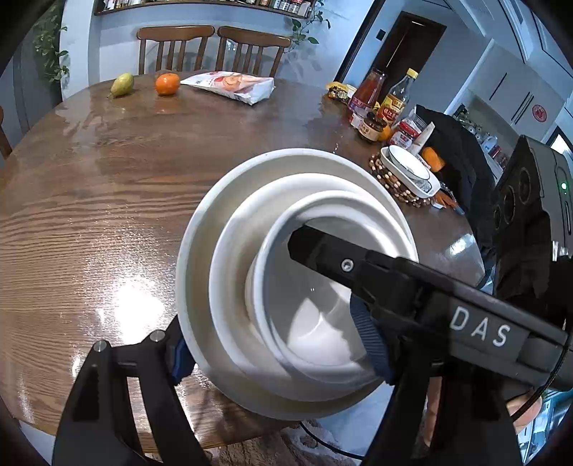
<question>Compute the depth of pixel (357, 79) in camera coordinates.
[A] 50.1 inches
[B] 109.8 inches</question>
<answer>B</answer>
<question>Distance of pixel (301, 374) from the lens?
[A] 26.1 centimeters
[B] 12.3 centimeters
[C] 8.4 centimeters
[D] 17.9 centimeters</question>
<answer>C</answer>
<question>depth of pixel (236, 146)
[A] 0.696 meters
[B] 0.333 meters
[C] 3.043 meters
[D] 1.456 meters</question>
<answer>B</answer>
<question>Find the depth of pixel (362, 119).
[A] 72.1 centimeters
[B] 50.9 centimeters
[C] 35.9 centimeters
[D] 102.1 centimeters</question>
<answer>B</answer>
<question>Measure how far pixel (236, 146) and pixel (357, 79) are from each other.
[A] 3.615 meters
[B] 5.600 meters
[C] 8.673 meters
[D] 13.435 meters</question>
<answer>A</answer>
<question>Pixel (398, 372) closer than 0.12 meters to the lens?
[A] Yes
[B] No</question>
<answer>A</answer>
